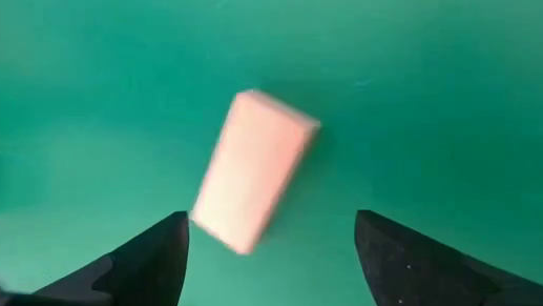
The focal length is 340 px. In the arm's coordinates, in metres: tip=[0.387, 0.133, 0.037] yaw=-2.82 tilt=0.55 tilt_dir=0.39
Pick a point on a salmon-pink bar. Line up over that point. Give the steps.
Salmon-pink bar: at (268, 130)
Going straight down, the gripper lands at: (317, 176)
Offset right in the image ≈ -0.016 m
Offset up in the image ≈ 0.020 m
Image right, in the arm's axes = (cos(yaw), sin(yaw)) = (cos(-2.82), sin(-2.82)) = (-0.949, -0.316)
Image up, in the arm's axes = (-sin(yaw), cos(yaw)) = (0.316, -0.949)
Move = offset right * image right + offset up * image up = -0.016 * (-0.949, -0.316) + 0.020 * (0.316, -0.949) = (0.022, -0.014) m
New position = tip + move = (0.387, 0.133) + (0.022, -0.014) = (0.409, 0.119) m
Length of the move = sqrt(0.022^2 + (-0.014)^2) = 0.026 m
Lined up before moving (within 0.02 m)? 0.026 >= 0.02, so no
